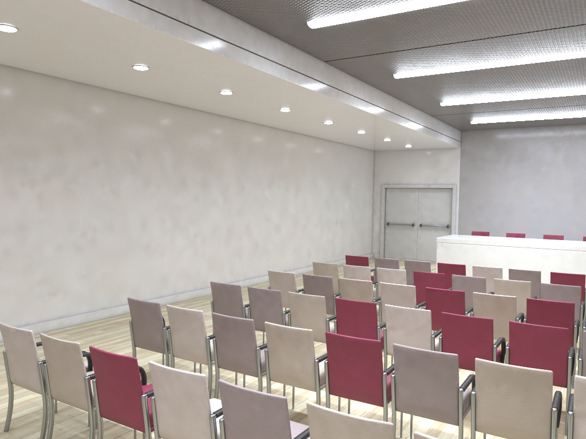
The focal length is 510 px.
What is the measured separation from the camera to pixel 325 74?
785 centimetres

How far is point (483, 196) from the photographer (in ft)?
48.7

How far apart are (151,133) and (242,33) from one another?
3125 millimetres

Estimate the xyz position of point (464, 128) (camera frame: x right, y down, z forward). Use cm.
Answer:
(497, -264, 1467)

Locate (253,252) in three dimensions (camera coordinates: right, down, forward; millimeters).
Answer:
(-870, 722, 11099)

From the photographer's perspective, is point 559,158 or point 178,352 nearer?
point 178,352

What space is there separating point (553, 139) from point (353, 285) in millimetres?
10248

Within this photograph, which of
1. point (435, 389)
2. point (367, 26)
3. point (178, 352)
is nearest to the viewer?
point (435, 389)

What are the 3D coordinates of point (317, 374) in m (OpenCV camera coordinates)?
(0.19, 1.19, 3.92)

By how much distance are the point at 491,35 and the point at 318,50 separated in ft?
7.50

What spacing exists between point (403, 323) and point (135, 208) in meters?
5.16

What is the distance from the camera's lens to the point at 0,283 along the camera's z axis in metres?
6.47

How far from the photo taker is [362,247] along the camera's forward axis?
16092 mm

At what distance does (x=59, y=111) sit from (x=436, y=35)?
5.18 meters

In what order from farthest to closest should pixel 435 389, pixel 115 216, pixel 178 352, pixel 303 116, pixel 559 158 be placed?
pixel 559 158 > pixel 303 116 > pixel 115 216 > pixel 178 352 > pixel 435 389

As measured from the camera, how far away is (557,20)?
5.85 metres

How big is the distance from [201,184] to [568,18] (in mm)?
6398

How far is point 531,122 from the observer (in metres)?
13.2

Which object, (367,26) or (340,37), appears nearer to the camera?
(367,26)

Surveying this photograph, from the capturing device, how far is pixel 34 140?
22.3 ft

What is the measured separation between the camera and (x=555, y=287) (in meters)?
6.28

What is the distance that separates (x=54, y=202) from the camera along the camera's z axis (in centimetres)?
706

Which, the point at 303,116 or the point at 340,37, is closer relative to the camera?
the point at 340,37
